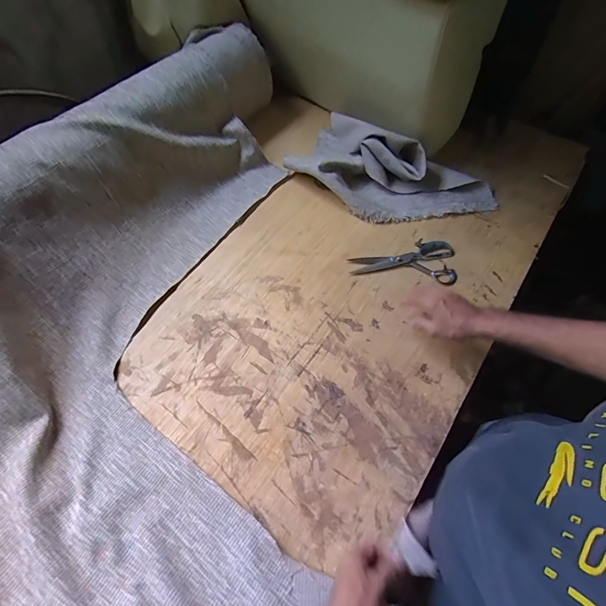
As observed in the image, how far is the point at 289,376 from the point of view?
0.68 m

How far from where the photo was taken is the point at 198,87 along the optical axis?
0.82 meters

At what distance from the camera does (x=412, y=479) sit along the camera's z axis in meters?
0.60

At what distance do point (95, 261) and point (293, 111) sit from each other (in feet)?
2.26

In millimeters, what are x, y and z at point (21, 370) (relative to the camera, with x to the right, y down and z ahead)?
(-495, 119, 615)

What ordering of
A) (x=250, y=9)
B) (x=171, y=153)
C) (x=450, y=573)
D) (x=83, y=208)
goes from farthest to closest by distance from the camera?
1. (x=250, y=9)
2. (x=171, y=153)
3. (x=83, y=208)
4. (x=450, y=573)

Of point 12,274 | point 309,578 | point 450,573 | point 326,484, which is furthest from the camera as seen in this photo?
point 12,274

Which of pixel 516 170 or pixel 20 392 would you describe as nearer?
pixel 20 392

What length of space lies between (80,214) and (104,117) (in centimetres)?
20.6

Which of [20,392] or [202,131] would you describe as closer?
[20,392]

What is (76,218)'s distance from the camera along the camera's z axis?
2.375ft

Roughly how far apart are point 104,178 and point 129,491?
0.61 meters

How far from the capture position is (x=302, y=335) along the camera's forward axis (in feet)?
2.38

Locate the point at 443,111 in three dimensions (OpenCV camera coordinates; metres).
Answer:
(0.331, -0.451, 0.822)

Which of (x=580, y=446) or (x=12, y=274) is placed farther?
(x=12, y=274)

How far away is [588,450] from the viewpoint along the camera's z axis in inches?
10.96

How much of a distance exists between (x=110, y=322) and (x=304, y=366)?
1.362 feet

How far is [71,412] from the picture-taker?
2.131 feet

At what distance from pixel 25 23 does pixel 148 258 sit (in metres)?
0.67

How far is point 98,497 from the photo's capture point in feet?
1.89

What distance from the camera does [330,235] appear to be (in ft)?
2.76

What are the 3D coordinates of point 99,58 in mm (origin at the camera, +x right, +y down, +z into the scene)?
(-589, -706, 1011)

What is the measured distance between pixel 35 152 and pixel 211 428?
626mm
